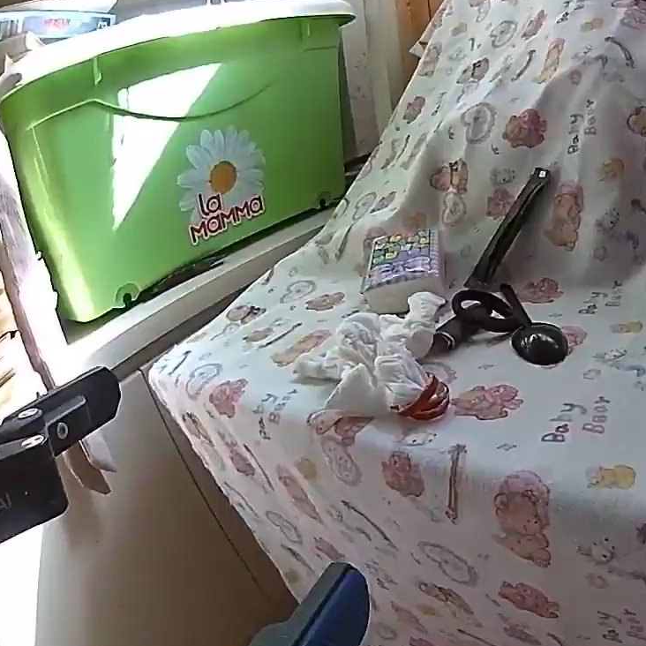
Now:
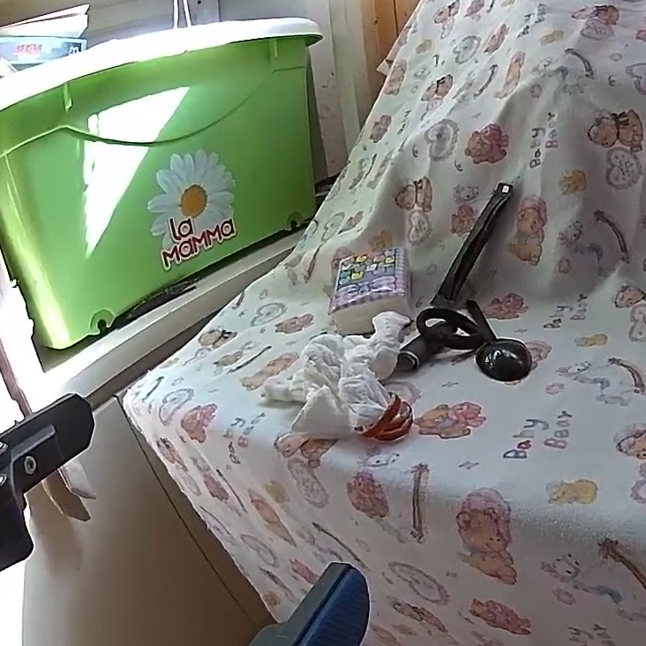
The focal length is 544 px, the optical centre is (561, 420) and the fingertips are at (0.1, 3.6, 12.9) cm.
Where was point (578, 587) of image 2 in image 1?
[612, 571]
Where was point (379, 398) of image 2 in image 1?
[416, 377]
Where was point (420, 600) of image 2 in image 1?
[448, 581]
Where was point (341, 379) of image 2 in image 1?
[378, 358]
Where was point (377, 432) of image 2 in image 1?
[414, 412]
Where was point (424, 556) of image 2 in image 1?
[456, 537]
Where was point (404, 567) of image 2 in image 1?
[435, 547]
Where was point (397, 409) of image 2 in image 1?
[434, 389]
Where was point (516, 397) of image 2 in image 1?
[553, 381]
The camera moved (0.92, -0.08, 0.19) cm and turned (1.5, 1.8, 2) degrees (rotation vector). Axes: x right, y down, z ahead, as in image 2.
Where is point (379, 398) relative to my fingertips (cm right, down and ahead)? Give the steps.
Same point in image 1: (416, 377)
Lens distortion: too large to triangulate
Depth ≈ 24.3 cm
Right of the camera ≈ -8.5 cm
Down from the camera ≈ -1.0 cm
From the fingertips = (right, down, depth) - fingertips = (-8.5, -1.0, 24.3) - (0.1, 3.6, 12.9) = (-8.6, -4.6, 11.4) cm
Would the fingertips close on that exact spot? no
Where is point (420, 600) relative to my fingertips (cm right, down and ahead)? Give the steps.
Same point in image 1: (448, 581)
Lens distortion: too large to triangulate
Depth ≈ 27.8 cm
Right of the camera ≈ -7.7 cm
Down from the camera ≈ 9.8 cm
From the fingertips = (right, down, depth) - fingertips = (-7.7, 9.8, 27.8) - (0.1, 3.6, 12.9) = (-7.8, 6.2, 14.9) cm
Would the fingertips close on that exact spot? no
